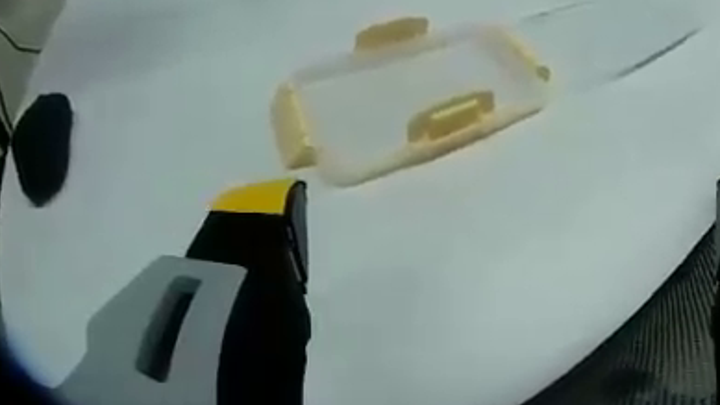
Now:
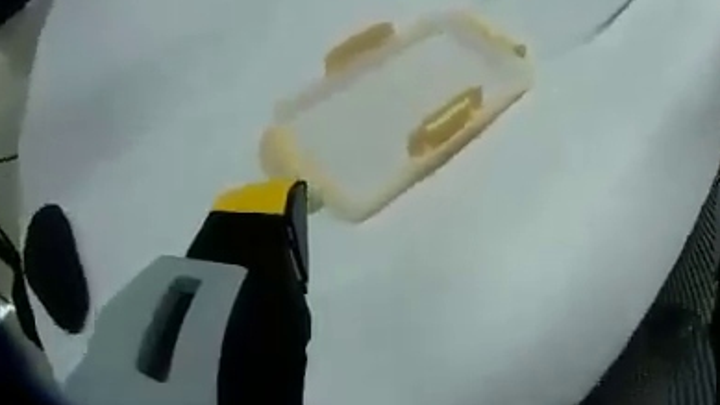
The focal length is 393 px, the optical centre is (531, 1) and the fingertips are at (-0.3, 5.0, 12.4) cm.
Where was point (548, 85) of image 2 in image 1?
[566, 110]
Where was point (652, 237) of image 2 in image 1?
[638, 268]
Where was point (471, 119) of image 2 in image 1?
[478, 120]
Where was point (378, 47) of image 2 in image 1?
[410, 40]
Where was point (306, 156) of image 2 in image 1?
[312, 119]
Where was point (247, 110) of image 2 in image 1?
[267, 66]
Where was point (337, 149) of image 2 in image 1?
[343, 119]
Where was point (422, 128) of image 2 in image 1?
[426, 116]
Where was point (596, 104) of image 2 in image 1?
[608, 137]
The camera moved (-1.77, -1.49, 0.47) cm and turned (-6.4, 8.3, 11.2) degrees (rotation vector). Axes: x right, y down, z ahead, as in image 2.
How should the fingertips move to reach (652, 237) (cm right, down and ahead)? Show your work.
Match in image 1: (638, 268)
Lens distortion: too large to triangulate
Depth by eye ≈ 18.3 cm
Right of the camera ≈ 6.8 cm
Down from the camera ≈ 13.2 cm
From the fingertips = (right, down, depth) − fingertips = (6.8, 13.2, 18.3) − (-0.3, 5.0, 12.4) = (7.1, 8.2, 5.9) cm
Between the fingers? no
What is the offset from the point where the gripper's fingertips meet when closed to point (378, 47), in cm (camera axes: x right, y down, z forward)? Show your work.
Match in image 1: (410, 40)
Lens distortion: too large to triangulate
Depth by eye ≈ 28.5 cm
Right of the camera ≈ -11.7 cm
Down from the camera ≈ 3.5 cm
From the fingertips = (right, down, depth) − fingertips = (-11.7, 3.5, 28.5) − (-0.3, 5.0, 12.4) = (-11.4, -1.5, 16.1) cm
Between the fingers? no
